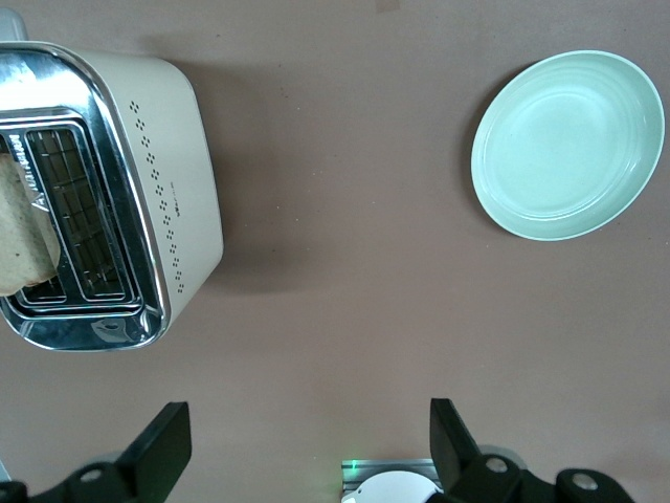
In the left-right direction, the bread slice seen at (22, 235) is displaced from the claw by 24.2 centimeters left.
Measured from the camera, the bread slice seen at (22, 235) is 32.0 centimeters away.
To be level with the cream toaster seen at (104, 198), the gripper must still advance 15.3 centimeters.
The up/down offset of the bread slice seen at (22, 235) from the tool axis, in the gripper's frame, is 6.5 centimeters up.
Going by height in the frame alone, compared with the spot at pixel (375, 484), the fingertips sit higher.
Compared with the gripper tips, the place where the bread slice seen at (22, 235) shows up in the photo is higher.
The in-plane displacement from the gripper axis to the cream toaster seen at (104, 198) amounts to 17.0 centimeters left and 9.3 centimeters up.
